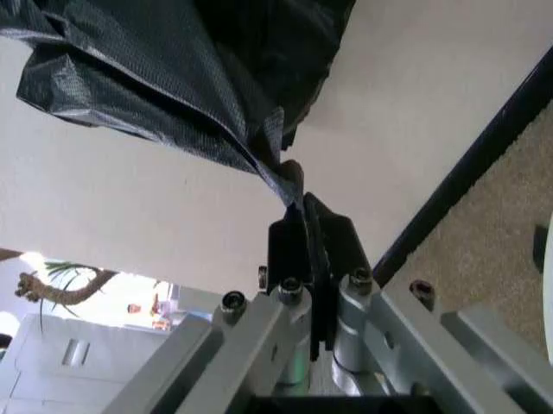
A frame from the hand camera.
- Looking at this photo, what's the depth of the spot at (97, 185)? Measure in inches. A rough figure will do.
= 20
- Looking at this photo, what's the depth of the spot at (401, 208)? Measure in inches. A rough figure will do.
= 21
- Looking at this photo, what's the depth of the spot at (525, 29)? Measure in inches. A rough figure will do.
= 14
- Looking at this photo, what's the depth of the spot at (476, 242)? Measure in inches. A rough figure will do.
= 19
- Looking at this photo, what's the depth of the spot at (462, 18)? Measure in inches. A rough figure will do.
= 13
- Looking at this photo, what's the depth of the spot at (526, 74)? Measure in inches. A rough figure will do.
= 15
